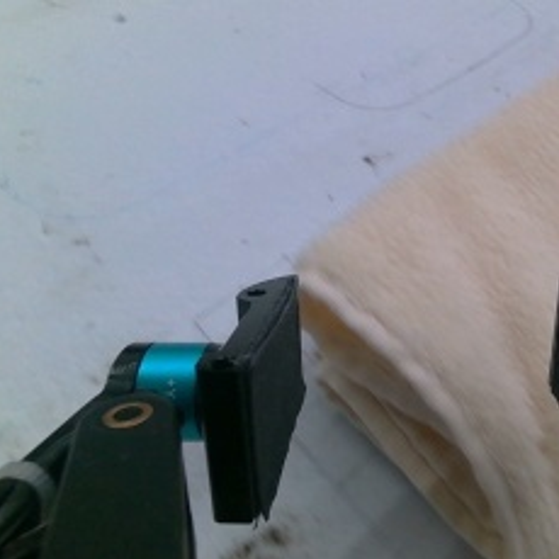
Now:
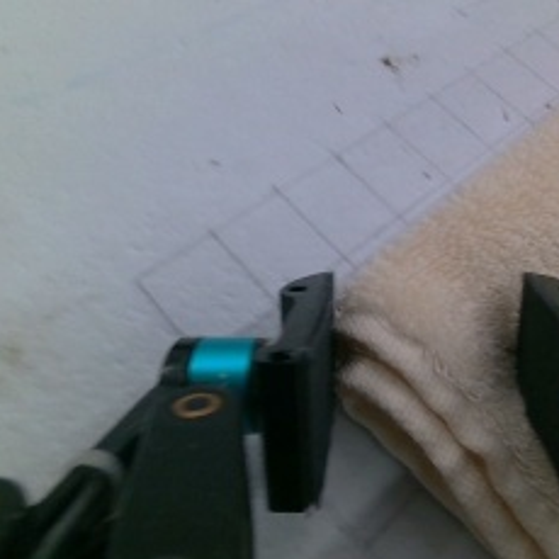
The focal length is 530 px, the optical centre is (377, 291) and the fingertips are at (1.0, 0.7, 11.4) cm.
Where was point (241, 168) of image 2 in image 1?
[262, 244]
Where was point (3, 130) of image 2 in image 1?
[111, 228]
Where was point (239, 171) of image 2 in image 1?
[260, 246]
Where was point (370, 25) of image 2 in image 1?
[358, 133]
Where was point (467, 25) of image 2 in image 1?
[431, 126]
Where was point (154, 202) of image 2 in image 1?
[205, 270]
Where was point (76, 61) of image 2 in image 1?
[155, 178]
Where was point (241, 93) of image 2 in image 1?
[263, 191]
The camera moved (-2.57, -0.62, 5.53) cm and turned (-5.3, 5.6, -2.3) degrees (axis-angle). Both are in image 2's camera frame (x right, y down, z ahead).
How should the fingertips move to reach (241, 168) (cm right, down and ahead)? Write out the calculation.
Same point in image 1: (262, 244)
Lens distortion: small
With the camera's turn undone = (262, 244) rotated by (5.3, -5.6, 2.3) degrees = (208, 186)
Parallax in x = 208 - 241 = -33 px
Pixels from centre = 208 - 377 = -169 px
Depth = (focal length * move right - pixels from centre * move ahead) / parallax = (530 * (-2.57) - (-169) * 5.53) / (-33) = (-1362.1 - (-934.57)) / (-33) = -427.53 / (-33) = 13.0 cm
Right of the camera = (x - centre x) * depth / focal length = (241 - 377) * 13.0 / 530 = -3.3 cm
Down from the camera = (y - centre y) * depth / focal length = (168 - 291) * 13.0 / 530 = -3.0 cm
Offset = (right, down, depth) - fingertips = (-3.3, -3.0, 13.0) - (1.0, 0.7, 11.4) = (-4.3, -3.7, 1.6) cm
Is that point where the fingertips would close? no
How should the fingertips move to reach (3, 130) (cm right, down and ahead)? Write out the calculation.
Same point in image 1: (111, 228)
Lens distortion: small
With the camera's turn undone = (111, 228) rotated by (5.3, -5.6, 2.3) degrees = (41, 160)
Parallax in x = 41 - 3 = 38 px
Pixels from centre = 41 - 377 = -336 px
Depth = (focal length * move right - pixels from centre * move ahead) / parallax = (530 * (-2.57) - (-336) * 5.53) / 38 = (-1362.1 - (-1858.08)) / 38 = 495.98 / 38 = 13.1 cm
Right of the camera = (x - centre x) * depth / focal length = (3 - 377) * 13.1 / 530 = -9.2 cm
Down from the camera = (y - centre y) * depth / focal length = (130 - 291) * 13.1 / 530 = -4.0 cm
Offset = (right, down, depth) - fingertips = (-9.2, -4.0, 13.1) - (1.0, 0.7, 11.4) = (-10.2, -4.7, 1.7) cm
Is that point where the fingertips would close? no
